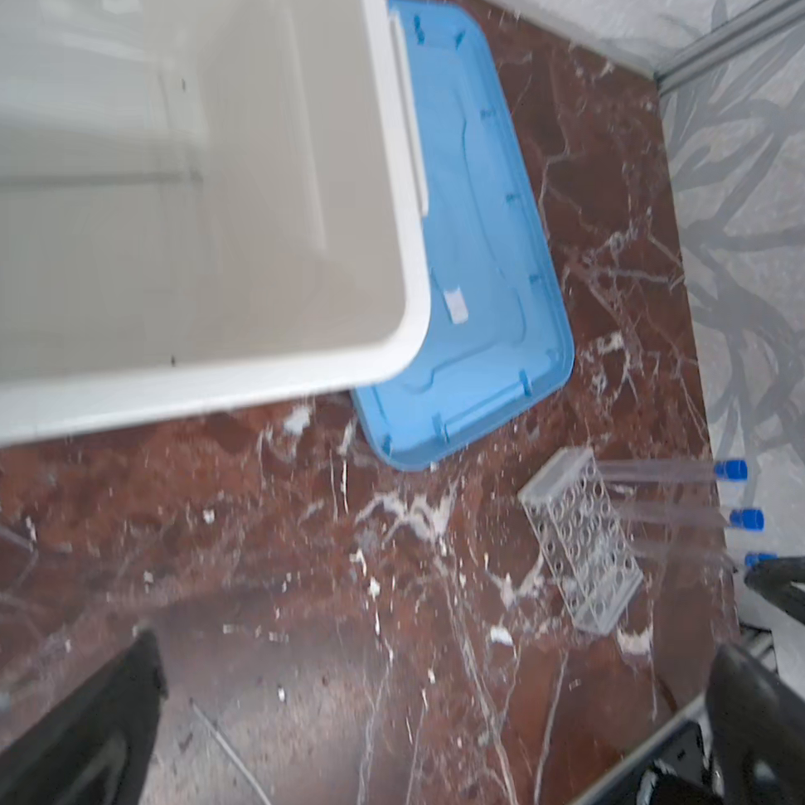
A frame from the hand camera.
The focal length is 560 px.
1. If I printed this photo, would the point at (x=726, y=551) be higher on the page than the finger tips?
Yes.
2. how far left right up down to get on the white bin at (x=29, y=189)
Correction is 21.1 cm left and 3.0 cm up.
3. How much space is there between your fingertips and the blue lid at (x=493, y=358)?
Close to 40.1 cm.
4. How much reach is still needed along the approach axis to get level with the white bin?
Looks like 24.5 cm.
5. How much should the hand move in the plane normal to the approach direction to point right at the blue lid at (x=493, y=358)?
You'd move 5.8 cm right and 13.1 cm down.
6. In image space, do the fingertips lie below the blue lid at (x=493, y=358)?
Yes.
